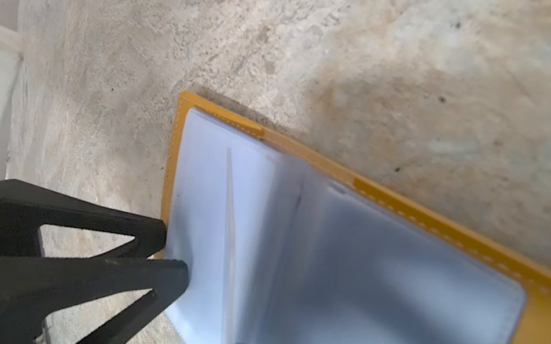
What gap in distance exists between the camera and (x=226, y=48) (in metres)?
0.17

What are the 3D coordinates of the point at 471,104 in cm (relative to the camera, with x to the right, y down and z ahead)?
(4.9, -1.7, 10.8)

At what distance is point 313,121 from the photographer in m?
0.14

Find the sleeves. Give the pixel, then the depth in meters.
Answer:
(374, 284), 0.121 meters

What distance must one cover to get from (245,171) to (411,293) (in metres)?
0.07

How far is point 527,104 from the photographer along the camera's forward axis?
0.10 meters

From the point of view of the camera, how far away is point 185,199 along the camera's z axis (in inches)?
7.30

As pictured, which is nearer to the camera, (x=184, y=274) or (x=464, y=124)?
(x=464, y=124)

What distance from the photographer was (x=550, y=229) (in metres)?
0.10

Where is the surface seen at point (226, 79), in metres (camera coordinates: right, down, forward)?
(-0.024, -0.040, 0.174)

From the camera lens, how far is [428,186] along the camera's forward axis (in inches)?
4.57

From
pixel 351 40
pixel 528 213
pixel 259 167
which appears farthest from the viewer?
pixel 259 167

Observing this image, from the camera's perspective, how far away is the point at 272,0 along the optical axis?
15.4 centimetres

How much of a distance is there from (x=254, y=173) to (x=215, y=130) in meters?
0.03

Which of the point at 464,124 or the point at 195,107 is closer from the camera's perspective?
the point at 464,124

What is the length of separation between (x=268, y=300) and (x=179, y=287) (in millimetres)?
51

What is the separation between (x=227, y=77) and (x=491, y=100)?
10.5cm

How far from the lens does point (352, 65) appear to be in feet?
0.43

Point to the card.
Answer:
[229,241]
